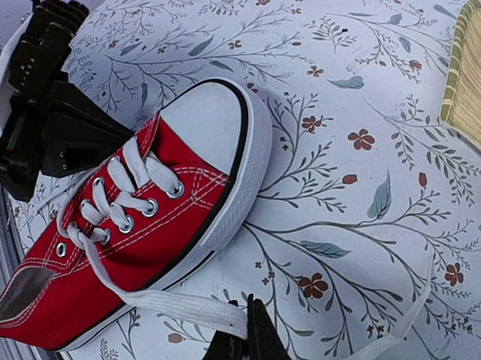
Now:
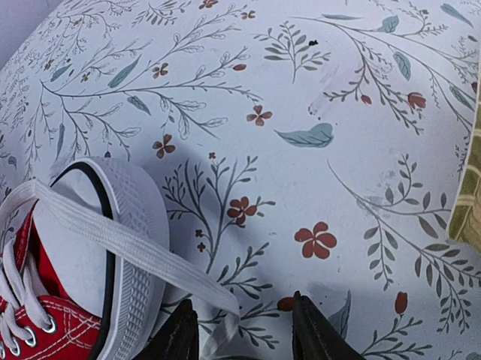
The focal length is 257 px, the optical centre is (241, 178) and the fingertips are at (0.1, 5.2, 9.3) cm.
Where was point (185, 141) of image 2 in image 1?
[264, 86]
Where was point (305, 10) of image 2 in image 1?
[336, 9]
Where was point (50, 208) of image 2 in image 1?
[183, 107]
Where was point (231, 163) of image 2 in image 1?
[300, 98]
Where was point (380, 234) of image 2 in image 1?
[401, 136]
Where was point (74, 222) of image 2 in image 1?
[212, 108]
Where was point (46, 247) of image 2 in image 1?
[178, 132]
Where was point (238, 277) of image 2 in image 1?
[313, 164]
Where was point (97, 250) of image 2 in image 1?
[235, 121]
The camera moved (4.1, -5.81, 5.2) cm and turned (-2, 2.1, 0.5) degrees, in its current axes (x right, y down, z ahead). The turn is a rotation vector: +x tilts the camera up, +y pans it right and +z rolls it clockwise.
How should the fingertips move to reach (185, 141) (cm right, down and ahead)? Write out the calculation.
Match in image 1: (264, 86)
Lens distortion: small
Corrected for the turn = (264, 86) rotated by (2, -2.1, -0.5) degrees = (254, 76)
Parallax in x = 254 − 185 = 69 px
Pixels from centre = 254 − 241 = 13 px
Depth = (focal length × move right − pixels from centre × move ahead) / parallax = (257 × 4.1 − 13 × 5.2) / 69 = (1053.7 − 67.6) / 69 = 986.1 / 69 = 14.3 cm
Right of the camera = (x − centre x) × depth / focal length = (185 − 241) × 14.3 / 257 = -3.1 cm
Down from the camera = (y − centre y) × depth / focal length = (141 − 178) × 14.3 / 257 = -2.1 cm
From the fingertips = (right, down, depth) − fingertips = (-3.1, -2.1, 14.3) − (0.1, 5.2, 9.3) = (-3.2, -7.3, 5.0) cm
Between the fingers? no
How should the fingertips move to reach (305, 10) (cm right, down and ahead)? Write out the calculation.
Match in image 1: (336, 9)
Lens distortion: too large to triangulate
Depth by eye ≈ 15.2 cm
Right of the camera ≈ 4.6 cm
Down from the camera ≈ -12.0 cm
From the fingertips = (right, down, depth) − fingertips = (4.6, -12.0, 15.2) − (0.1, 5.2, 9.3) = (4.5, -17.2, 5.9) cm
Between the fingers? no
